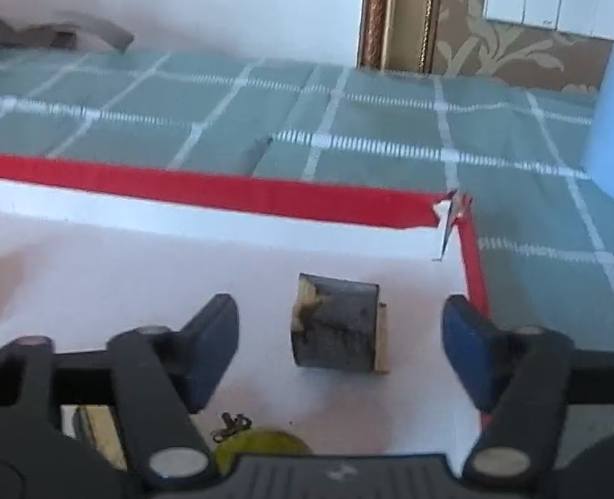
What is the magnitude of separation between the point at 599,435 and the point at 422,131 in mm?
296

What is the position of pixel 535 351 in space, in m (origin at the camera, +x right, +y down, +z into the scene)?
(0.038, 0.018, 0.086)

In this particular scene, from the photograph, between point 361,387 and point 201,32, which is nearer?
point 361,387

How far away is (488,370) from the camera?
97 millimetres

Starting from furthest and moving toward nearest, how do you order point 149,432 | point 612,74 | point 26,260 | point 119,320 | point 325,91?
point 325,91 → point 612,74 → point 26,260 → point 119,320 → point 149,432

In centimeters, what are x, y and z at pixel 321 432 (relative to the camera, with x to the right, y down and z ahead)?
(0.5, 6.6, 19.1)

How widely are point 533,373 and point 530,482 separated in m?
0.03

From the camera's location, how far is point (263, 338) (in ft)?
0.74

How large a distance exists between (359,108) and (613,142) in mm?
209

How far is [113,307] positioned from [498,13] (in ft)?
1.68

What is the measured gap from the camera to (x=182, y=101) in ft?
1.44

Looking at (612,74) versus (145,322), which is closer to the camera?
(145,322)

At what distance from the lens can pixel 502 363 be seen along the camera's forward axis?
0.09 meters

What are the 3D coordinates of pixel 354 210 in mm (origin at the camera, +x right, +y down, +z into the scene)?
(23, -19, 264)

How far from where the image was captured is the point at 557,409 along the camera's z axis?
0.227 feet

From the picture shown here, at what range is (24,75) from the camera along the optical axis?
478 mm

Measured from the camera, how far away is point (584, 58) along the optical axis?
554 mm

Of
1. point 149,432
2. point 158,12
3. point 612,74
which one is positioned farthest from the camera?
point 158,12

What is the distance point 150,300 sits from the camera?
0.24 m

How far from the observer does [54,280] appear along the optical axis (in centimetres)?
24.4

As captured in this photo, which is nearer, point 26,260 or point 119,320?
point 119,320

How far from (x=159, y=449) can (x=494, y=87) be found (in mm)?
510

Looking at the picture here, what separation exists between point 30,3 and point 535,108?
713 mm
